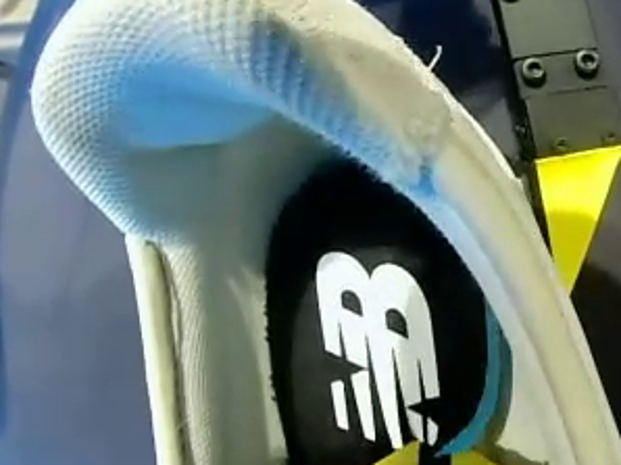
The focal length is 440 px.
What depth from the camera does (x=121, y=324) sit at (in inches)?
8.11

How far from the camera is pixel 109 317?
0.21 meters

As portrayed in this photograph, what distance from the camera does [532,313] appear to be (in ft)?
0.18

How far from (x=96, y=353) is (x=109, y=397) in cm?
2.4

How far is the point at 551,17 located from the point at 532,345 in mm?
68

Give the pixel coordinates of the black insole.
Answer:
(378,345)

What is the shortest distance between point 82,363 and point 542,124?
0.25m

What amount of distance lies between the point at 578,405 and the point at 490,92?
4.64 inches

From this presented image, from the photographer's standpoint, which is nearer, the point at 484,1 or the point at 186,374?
the point at 186,374

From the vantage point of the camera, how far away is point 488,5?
0.15 m

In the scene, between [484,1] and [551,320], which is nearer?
[551,320]

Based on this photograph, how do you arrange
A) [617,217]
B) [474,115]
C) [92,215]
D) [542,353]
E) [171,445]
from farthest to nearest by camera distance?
1. [92,215]
2. [474,115]
3. [617,217]
4. [171,445]
5. [542,353]

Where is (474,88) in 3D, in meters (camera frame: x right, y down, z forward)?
(0.055, -0.052, 0.142)

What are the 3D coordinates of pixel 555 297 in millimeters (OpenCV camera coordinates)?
(34, 9, 55)

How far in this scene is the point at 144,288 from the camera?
0.269 feet

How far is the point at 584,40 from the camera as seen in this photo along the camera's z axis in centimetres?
7.2

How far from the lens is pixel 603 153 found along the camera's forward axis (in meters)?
0.07

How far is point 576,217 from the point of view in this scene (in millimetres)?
80
